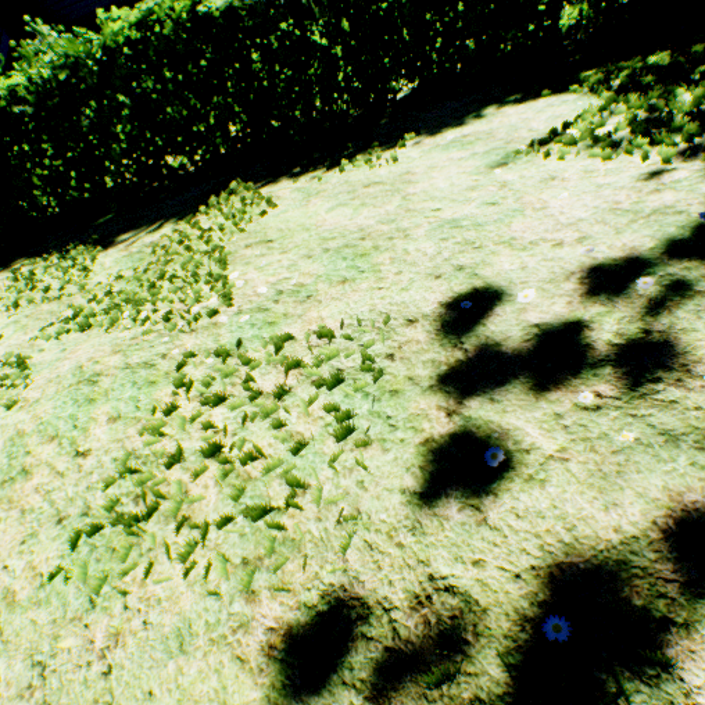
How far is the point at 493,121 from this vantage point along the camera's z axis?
196 inches

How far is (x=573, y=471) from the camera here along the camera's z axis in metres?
1.62

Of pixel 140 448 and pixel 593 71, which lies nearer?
pixel 140 448

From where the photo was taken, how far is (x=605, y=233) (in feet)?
8.55

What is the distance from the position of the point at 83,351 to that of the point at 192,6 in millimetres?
5346

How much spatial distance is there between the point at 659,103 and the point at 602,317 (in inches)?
113

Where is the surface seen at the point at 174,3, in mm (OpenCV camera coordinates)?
(-2481, -4859, 6174)

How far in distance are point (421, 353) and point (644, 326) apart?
105cm

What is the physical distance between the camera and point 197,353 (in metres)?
3.18

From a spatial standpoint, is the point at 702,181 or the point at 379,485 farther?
the point at 702,181

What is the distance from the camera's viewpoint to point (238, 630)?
1.68 metres

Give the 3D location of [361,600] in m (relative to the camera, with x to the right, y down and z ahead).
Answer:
(0.03, 0.88, 1.59)

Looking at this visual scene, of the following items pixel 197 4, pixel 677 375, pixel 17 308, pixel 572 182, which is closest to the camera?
pixel 677 375

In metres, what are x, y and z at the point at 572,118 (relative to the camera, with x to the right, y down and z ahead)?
(2.16, -2.29, 4.26)

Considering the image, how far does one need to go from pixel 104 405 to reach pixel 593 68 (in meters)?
6.31

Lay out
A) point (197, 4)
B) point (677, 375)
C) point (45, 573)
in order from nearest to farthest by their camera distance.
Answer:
1. point (677, 375)
2. point (45, 573)
3. point (197, 4)

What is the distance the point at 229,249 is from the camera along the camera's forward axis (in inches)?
177

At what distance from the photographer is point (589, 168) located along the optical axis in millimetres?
3328

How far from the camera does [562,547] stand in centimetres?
145

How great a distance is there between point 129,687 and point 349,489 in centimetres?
105

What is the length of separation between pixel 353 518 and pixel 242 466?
2.38 ft

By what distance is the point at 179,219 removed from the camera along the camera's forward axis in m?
5.94

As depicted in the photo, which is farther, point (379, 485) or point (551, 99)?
point (551, 99)
